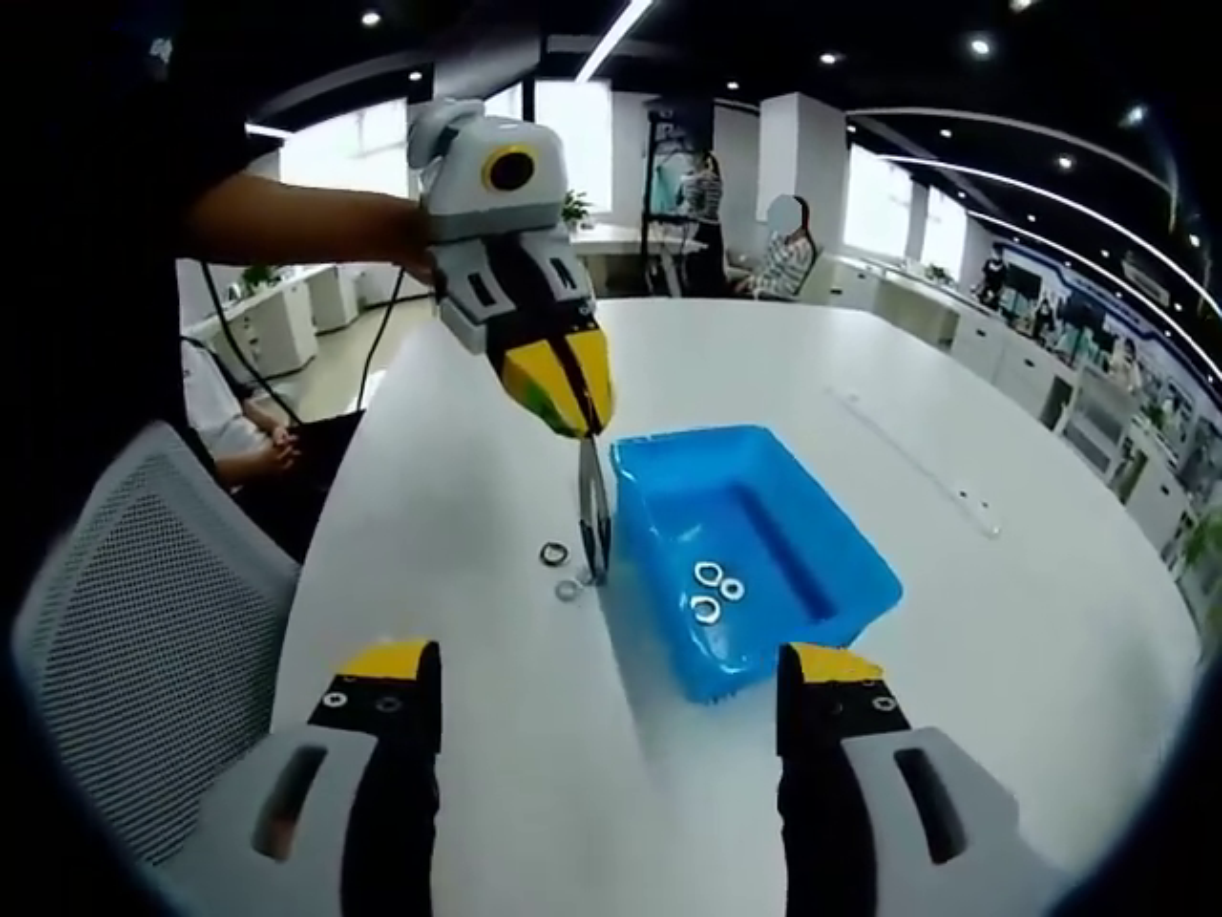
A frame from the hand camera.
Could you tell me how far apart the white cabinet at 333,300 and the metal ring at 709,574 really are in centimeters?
427.8 cm
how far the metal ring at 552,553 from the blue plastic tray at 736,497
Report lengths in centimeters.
14.4 cm
